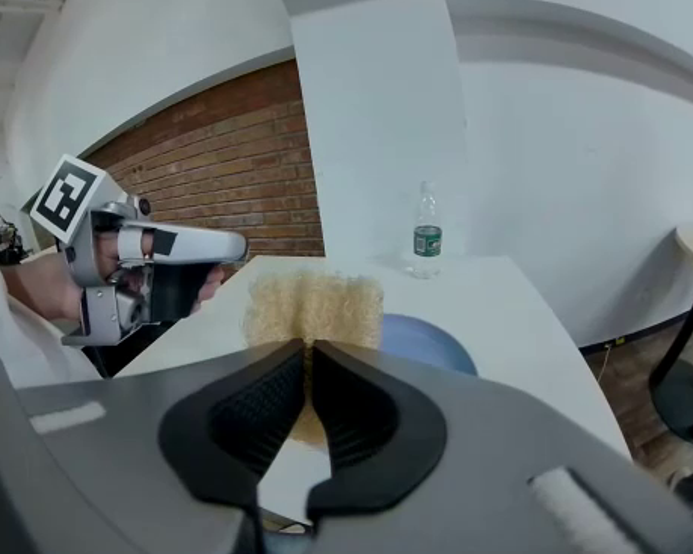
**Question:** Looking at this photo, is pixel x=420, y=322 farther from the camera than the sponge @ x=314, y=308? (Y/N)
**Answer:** Y.

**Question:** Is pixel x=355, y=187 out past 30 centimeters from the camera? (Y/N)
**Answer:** Y.

